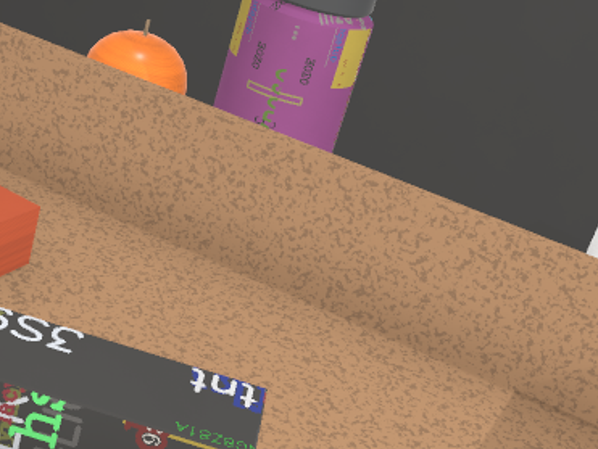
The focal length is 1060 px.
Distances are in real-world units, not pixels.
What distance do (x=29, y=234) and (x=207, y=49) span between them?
59.2cm

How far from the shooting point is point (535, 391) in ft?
1.653

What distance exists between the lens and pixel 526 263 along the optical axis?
1.594 feet

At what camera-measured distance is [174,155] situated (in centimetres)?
52.7

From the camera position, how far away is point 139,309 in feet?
1.544

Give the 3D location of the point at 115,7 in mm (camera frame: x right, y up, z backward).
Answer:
(-187, 222, -1064)

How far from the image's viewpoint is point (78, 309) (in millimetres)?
456

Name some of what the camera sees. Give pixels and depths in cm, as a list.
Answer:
- jar (297, 49): 57.6 cm

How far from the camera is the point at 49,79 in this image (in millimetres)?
537

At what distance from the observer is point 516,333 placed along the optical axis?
498mm

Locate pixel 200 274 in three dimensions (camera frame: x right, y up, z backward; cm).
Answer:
(-4.8, -2.4, -51.7)

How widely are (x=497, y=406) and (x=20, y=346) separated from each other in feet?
0.760

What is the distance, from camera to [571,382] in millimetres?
497
